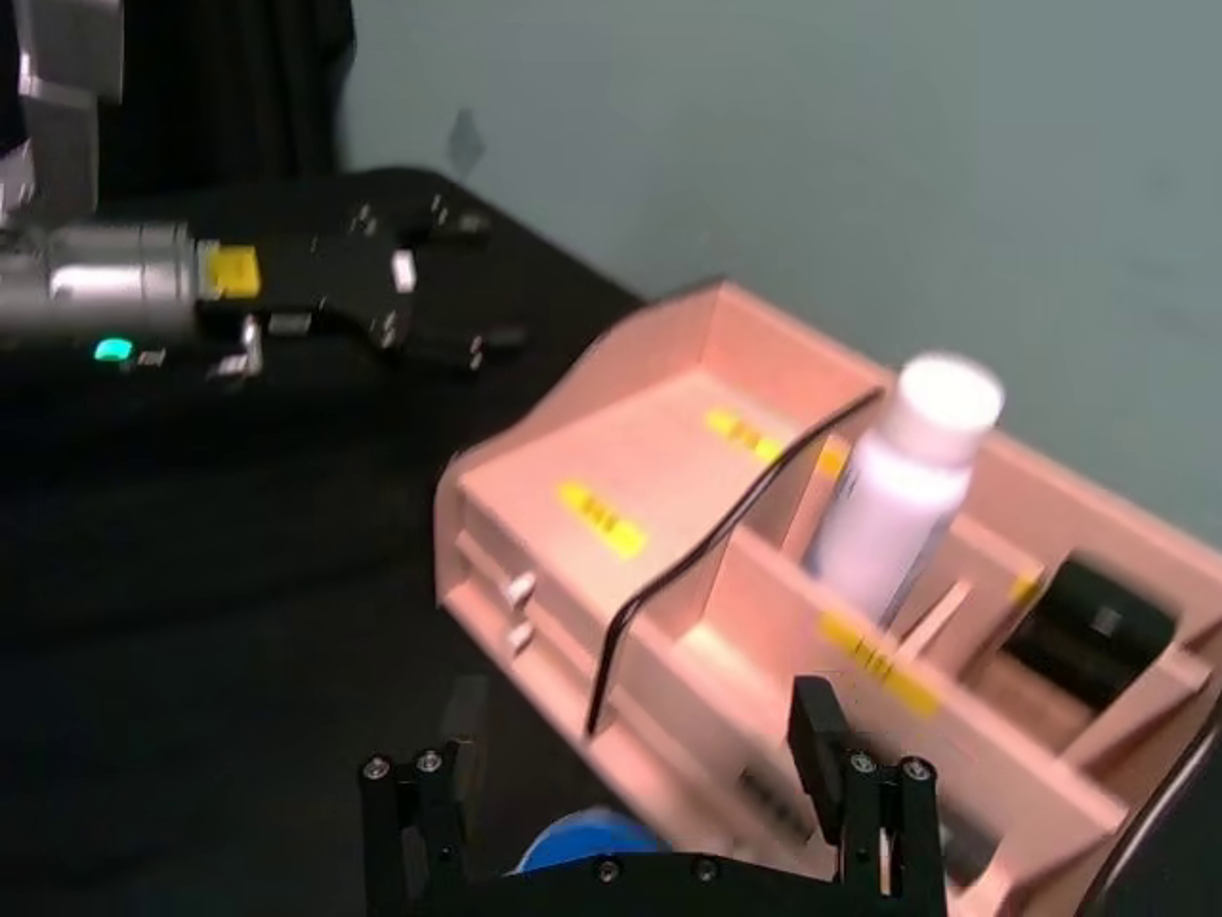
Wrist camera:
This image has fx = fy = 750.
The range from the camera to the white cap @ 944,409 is 9.7 in.
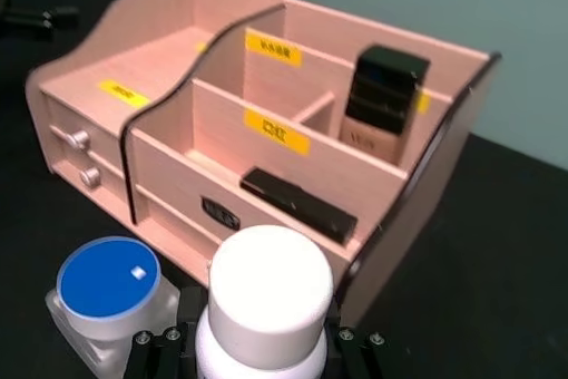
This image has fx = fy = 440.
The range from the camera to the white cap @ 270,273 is 4.8 in.
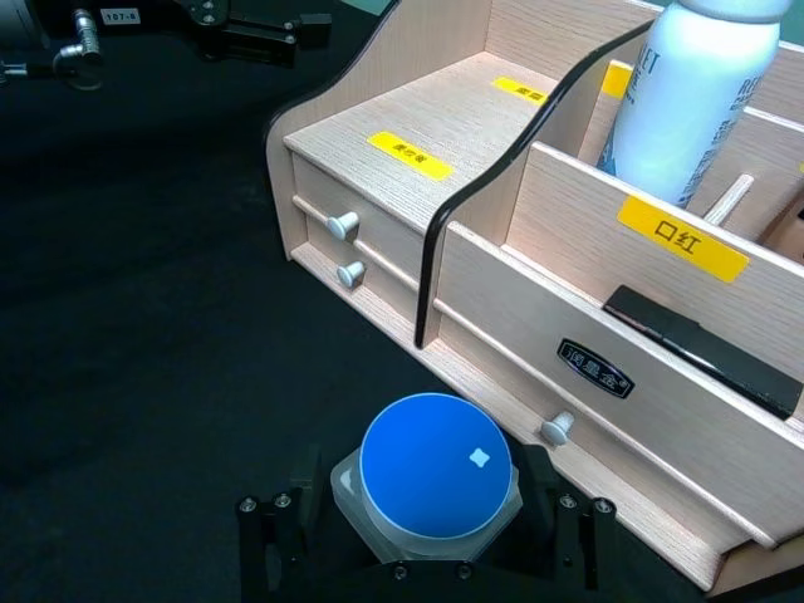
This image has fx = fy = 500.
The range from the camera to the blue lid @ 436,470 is 6.7 in.
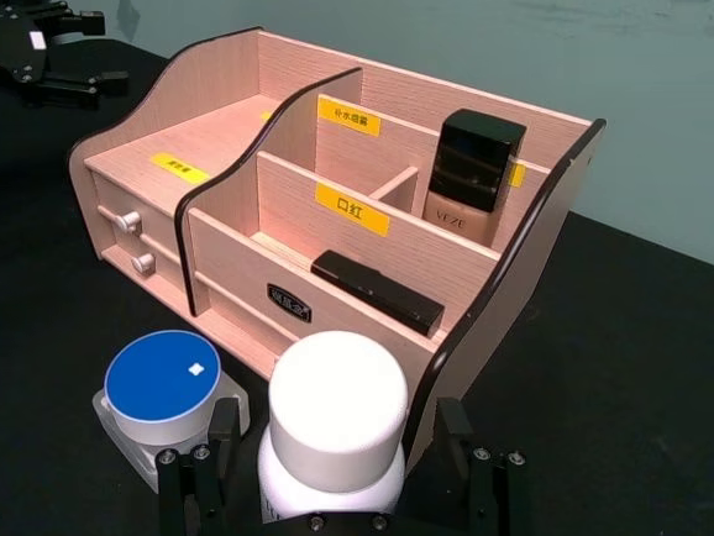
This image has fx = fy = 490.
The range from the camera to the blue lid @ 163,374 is 9.0 in.
